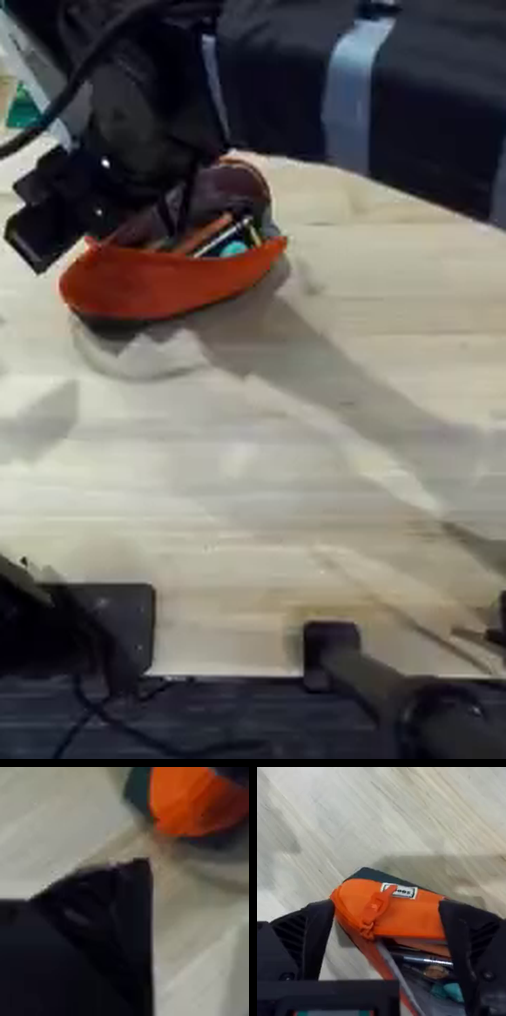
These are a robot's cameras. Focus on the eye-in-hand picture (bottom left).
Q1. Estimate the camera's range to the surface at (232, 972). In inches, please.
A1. Around 15.6 inches.

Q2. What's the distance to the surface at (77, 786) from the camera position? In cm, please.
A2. Roughly 40.3 centimetres from the viewpoint.

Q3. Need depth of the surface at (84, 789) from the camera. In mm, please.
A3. About 404 millimetres from the camera.

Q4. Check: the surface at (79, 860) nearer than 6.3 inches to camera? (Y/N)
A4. N

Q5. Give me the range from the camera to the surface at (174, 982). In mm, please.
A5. That's 389 millimetres.

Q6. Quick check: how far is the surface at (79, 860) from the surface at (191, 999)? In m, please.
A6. Just about 0.111 metres.

